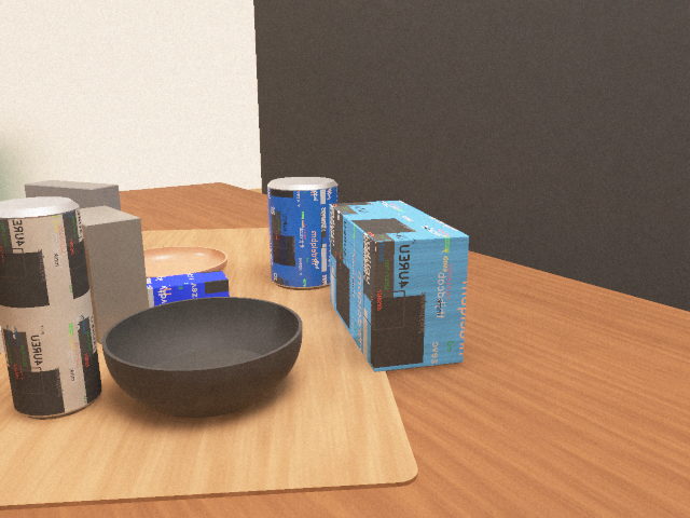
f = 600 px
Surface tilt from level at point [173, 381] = 85°
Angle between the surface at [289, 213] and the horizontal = 90°
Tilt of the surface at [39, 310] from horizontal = 90°
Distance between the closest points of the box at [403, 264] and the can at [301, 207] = 4.4 cm
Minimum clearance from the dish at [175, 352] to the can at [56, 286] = 0.5 cm
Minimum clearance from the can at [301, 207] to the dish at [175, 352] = 14.8 cm
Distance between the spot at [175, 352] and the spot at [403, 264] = 18.5 cm
